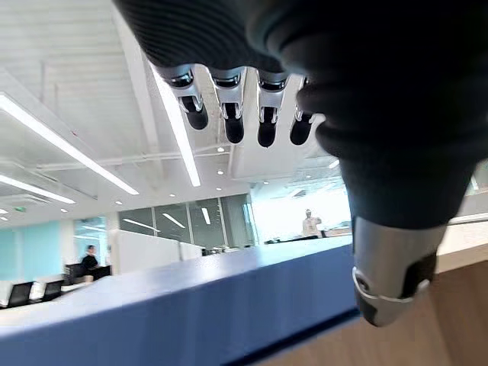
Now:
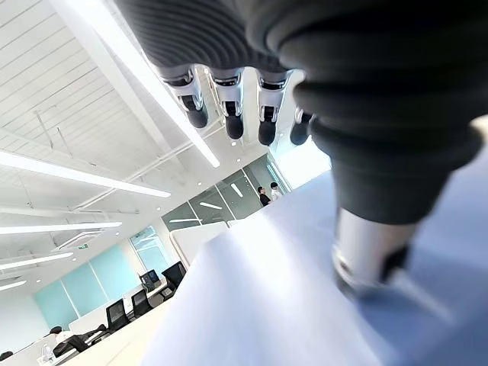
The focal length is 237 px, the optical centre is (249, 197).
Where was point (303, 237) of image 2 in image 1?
[193, 268]
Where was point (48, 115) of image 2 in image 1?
[53, 71]
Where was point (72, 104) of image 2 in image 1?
[82, 73]
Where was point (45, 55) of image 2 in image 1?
[79, 21]
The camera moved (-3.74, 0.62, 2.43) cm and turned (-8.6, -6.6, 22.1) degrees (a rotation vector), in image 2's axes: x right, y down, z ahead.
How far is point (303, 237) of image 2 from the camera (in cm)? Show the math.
In image 1: (193, 268)
Lens distortion: small
With the camera's turn undone = (193, 268) rotated by (8.6, 6.6, -22.1) degrees = (245, 241)
Disparity in x = 245 - 303 = -58 px
Pixels from centre = 245 - 249 = -4 px
Depth = (focal length * move right - pixels from centre * move ahead) / disparity = (237 * (-3.74) - (-4) * 2.43) / (-58) = (-886.38 - (-9.72)) / (-58) = -876.66 / (-58) = 15.1 cm
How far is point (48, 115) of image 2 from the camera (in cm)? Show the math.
In image 1: (53, 71)
Lens distortion: small
With the camera's turn undone = (53, 71) rotated by (8.6, 6.6, -22.1) degrees = (47, 116)
Disparity in x = 47 - 48 = -1 px, too small to triangulate
Depth by eye: about 220.5 cm
